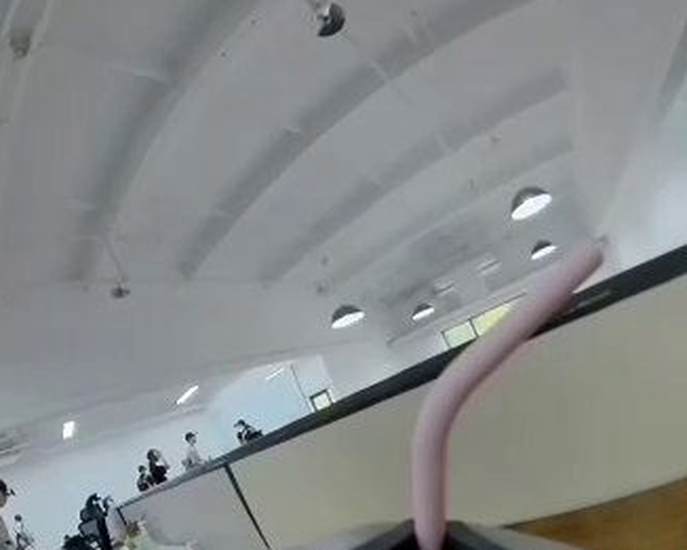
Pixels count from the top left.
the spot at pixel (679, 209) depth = 2.3m
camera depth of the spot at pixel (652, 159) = 2.5m
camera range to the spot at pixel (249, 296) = 5.2m
